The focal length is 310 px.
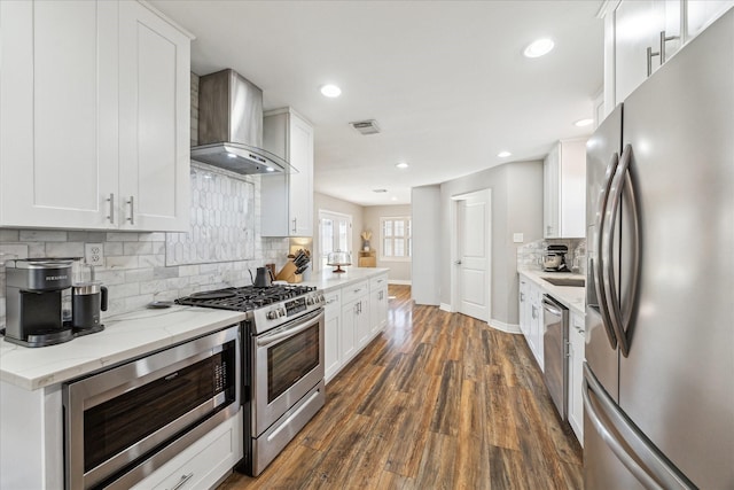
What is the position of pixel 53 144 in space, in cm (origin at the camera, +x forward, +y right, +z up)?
(118, -120, 39)

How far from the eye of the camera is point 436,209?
6.27m

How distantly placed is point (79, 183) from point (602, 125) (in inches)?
83.5

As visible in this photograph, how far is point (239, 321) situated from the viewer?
1603 mm

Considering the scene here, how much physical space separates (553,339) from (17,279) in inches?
117

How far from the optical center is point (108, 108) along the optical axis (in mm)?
1358

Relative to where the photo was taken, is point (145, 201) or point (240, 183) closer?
point (145, 201)

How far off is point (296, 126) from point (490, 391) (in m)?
2.89

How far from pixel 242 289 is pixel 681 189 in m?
2.32

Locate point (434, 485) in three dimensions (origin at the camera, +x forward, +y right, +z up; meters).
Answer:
(1.62, 0.35, -1.27)

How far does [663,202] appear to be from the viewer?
794mm

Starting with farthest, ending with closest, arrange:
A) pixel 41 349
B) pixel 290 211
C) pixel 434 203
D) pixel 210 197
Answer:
pixel 434 203
pixel 290 211
pixel 210 197
pixel 41 349

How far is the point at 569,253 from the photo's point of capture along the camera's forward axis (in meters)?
4.02

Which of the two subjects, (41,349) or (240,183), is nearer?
(41,349)

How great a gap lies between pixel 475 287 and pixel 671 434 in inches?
179

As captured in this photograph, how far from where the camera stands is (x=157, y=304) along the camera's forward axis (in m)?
1.78

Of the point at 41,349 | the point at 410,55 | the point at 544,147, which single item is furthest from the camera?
the point at 544,147

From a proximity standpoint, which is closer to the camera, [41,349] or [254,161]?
[41,349]

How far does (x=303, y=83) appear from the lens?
89.1 inches

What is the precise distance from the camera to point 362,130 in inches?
123

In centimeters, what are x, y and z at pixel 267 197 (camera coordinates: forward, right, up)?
(280, -91, 43)

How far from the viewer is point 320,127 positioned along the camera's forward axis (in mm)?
3125

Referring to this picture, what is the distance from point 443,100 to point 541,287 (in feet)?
6.04
